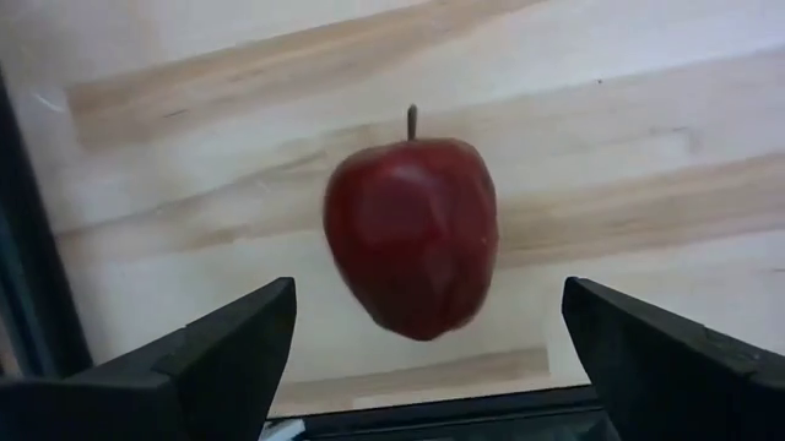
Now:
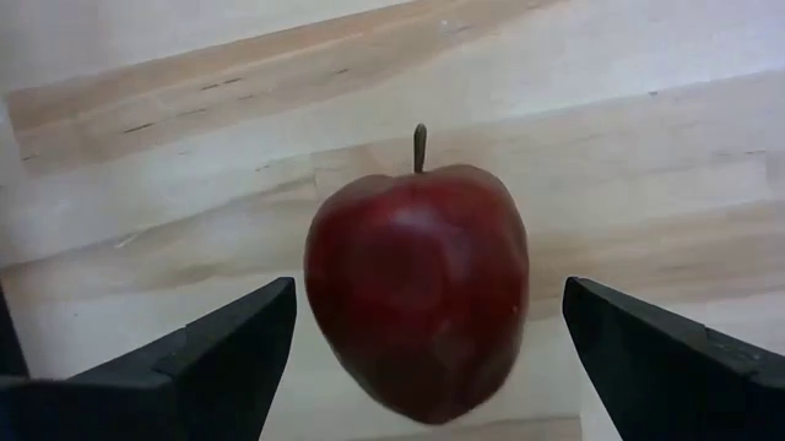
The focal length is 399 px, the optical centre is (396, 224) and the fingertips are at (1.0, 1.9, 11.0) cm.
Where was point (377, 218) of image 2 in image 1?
[379, 174]
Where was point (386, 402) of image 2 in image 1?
[387, 324]
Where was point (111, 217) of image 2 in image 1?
[152, 189]
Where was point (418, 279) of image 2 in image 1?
[412, 219]
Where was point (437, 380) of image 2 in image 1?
[427, 303]
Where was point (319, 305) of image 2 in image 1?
[336, 248]
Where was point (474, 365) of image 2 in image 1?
[453, 287]
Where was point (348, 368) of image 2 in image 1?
[359, 297]
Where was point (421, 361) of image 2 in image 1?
[415, 286]
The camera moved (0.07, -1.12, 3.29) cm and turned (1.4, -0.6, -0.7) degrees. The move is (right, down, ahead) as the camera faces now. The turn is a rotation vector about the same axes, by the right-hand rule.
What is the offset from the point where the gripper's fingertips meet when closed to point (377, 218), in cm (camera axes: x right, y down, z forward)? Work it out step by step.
Match in image 1: (379, 174)
Lens distortion: small
Without the rotation = (379, 174) rotated by (-1.4, 0.6, 0.7) degrees = (384, 184)
Disparity in y = 184 − 218 = -34 px
Pixels from centre = 184 − 224 = -40 px
Depth = (focal length × move down − pixels from centre × move ahead) ÷ disparity = (399 × (-1.12) − (-40) × 3.29) ÷ (-34) = (-446.88 − (-131.6)) ÷ (-34) = -315.28 ÷ (-34) = 9.3 cm
Right of the camera = (x − centre x) × depth ÷ focal length = (377 − 396) × 9.3 ÷ 399 = -0.4 cm
Down from the camera = (y − centre y) × depth ÷ focal length = (218 − 224) × 9.3 ÷ 399 = -0.1 cm
Offset = (right, down, depth) − fingertips = (-0.4, -0.1, 9.3) − (1.0, 1.9, 11.0) = (-1.4, -2.0, -1.7) cm
Is that point where the fingertips would close? no
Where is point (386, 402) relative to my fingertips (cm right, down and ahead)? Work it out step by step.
Match in image 1: (387, 324)
Lens distortion: small
Without the rotation = (387, 324) rotated by (-1.4, 0.6, 0.7) degrees = (390, 334)
Disparity in y = 334 − 402 = -68 px
Pixels from centre = 334 − 224 = 110 px
Depth = (focal length × move down − pixels from centre × move ahead) ÷ disparity = (399 × (-1.12) − 110 × 3.29) ÷ (-68) = (-446.88 − 361.9) ÷ (-68) = -808.78 ÷ (-68) = 11.9 cm
Right of the camera = (x − centre x) × depth ÷ focal length = (386 − 396) × 11.9 ÷ 399 = -0.3 cm
Down from the camera = (y − centre y) × depth ÷ focal length = (402 − 224) × 11.9 ÷ 399 = 5.3 cm
Offset = (right, down, depth) − fingertips = (-0.3, 5.3, 11.9) − (1.0, 1.9, 11.0) = (-1.3, 3.4, 0.9) cm
Is that point where the fingertips would close? no
